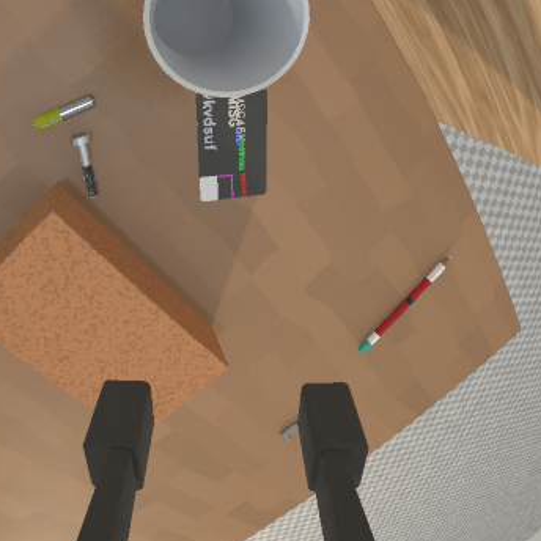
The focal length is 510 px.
The cup lies roughly 30.8 cm from the fingertips.
Getting the TCP in line with the bolt takes 10.2 cm left and 0.1 cm up.
The distance from the fingertips to the box at column 88, row 309 is 26.4 cm.
